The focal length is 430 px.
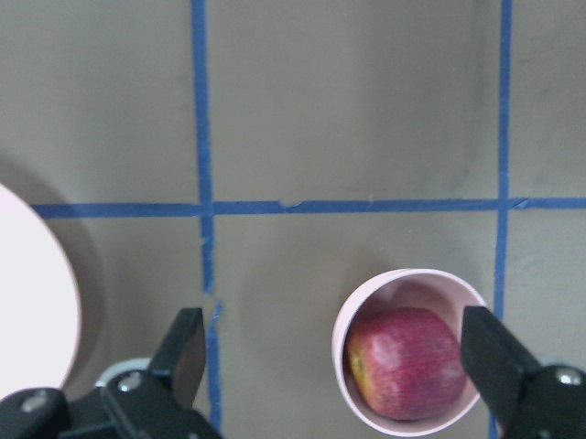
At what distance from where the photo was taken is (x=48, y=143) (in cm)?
28.2

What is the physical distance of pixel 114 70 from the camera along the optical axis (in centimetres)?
28.6

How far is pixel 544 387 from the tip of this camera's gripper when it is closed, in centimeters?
7.5

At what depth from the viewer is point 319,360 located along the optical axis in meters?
0.34

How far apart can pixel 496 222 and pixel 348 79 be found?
17.3 cm

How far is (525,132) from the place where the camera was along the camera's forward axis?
1.172ft

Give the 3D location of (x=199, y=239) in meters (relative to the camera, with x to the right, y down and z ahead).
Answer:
(-0.073, 0.016, 0.309)

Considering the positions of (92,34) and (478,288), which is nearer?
(92,34)

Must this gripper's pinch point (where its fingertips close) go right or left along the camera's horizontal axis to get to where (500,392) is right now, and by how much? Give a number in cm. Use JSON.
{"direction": "right", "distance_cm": 4.3}

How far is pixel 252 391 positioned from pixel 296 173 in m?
0.17

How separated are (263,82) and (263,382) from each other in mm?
226

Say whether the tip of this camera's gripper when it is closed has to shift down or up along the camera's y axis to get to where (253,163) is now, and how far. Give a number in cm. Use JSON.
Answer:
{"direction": "up", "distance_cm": 7.8}

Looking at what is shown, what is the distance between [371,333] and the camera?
29.2 cm

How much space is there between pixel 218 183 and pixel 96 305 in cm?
12.0

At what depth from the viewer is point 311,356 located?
337mm

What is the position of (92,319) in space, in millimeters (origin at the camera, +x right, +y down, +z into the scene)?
(-146, 71, 299)

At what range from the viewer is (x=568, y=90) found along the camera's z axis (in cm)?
36.2

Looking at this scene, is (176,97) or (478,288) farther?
(478,288)

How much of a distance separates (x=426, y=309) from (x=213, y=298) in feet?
0.51

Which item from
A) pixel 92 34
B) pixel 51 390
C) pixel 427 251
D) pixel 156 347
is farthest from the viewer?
pixel 427 251

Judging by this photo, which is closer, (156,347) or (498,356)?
(498,356)

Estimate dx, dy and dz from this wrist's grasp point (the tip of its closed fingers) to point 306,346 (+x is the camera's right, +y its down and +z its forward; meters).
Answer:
(-0.007, 0.062, 0.176)

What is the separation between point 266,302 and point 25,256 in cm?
16.4

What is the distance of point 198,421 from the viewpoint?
0.08 meters

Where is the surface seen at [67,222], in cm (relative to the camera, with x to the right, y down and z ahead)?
(-15.7, 0.3, 28.8)

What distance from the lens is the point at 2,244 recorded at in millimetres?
273

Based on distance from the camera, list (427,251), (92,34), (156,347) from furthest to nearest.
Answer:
(427,251) → (156,347) → (92,34)
